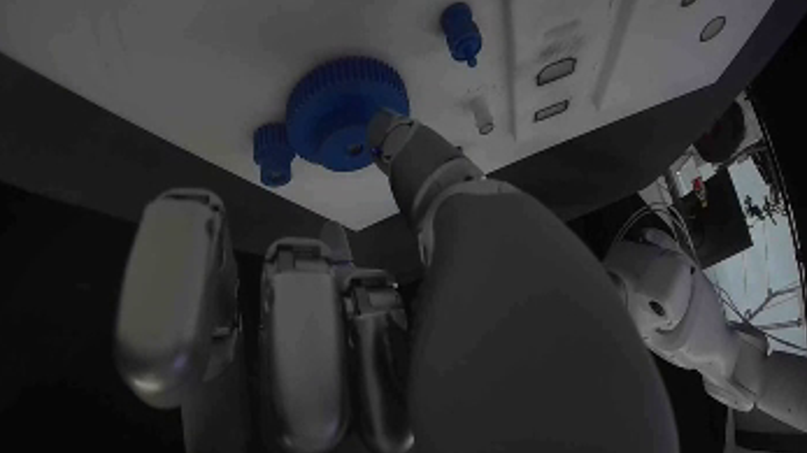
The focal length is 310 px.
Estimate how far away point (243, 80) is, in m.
0.11
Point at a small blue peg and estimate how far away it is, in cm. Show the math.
Position in the image: (461, 33)
Opposite edges: (451, 6), (473, 67)
Apparent size = √((473 - 451)² + (67 - 6)²) = 65 px
Actual size ≈ 2.2 cm
Depth = focal length · actual size / apparent size = 310 · 2.2 / 65 = 10.5 cm
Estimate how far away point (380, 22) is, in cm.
10.9
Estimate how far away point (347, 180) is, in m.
0.21
